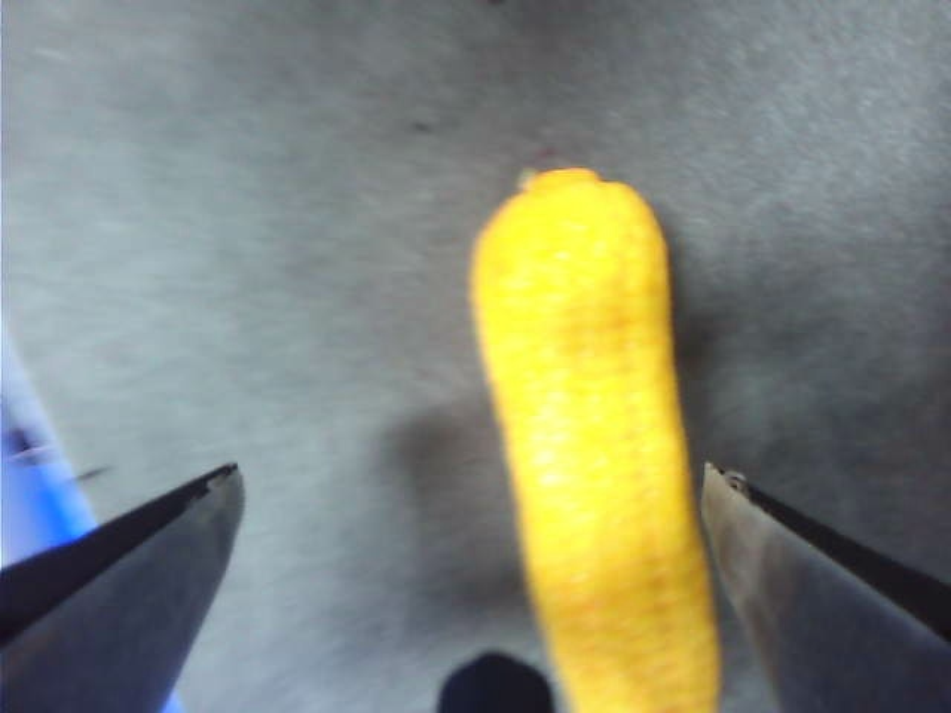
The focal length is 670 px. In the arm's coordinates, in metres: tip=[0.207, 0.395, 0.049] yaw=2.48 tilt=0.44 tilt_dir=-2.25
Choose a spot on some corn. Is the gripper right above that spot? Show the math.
Corn: at (595, 447)
Where the gripper would land: (484, 467)
Error right in the image ≈ 0.021 m
Error up in the image ≈ 0.007 m
Image right, in the arm's axes = (cos(yaw), sin(yaw)) = (cos(2.48), sin(2.48)) = (-0.789, 0.614)
Image up, in the arm's axes = (-sin(yaw), cos(yaw)) = (-0.614, -0.789)
Move = error right · image right + error up · image up = 0.021 · (-0.789, 0.614) + 0.007 · (-0.614, -0.789) = (-0.021, 0.007) m
Target = tip + move = (0.207, 0.395) + (-0.021, 0.007) = (0.186, 0.402) m
Distance to move = √((-0.021)² + 0.007²) = 0.022 m
Lined up (within 0.02 m)? 0.022 ≥ 0.02, so no
